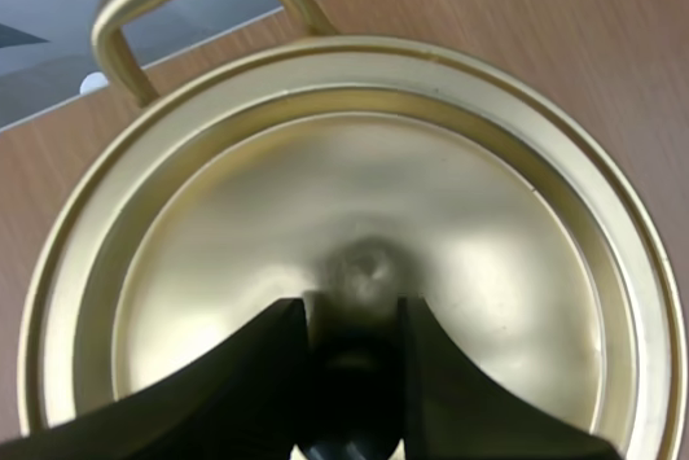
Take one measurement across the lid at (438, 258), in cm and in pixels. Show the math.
True size ≈ 16.6 cm
Edge pixels: (59, 218), (674, 283)
Size in pixels = √((674 - 59)² + (283 - 218)²) = 618 px
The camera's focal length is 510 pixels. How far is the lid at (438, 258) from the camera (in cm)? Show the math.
Depth = focal length · true size / size in pixels = 510 · 16.6 / 618 = 13.7 cm
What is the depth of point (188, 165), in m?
0.141
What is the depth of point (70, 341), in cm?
13.2
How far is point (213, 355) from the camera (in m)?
0.092
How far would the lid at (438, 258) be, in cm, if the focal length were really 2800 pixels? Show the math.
Depth = focal length · true size / size in pixels = 2800 · 16.6 / 618 = 75.2 cm
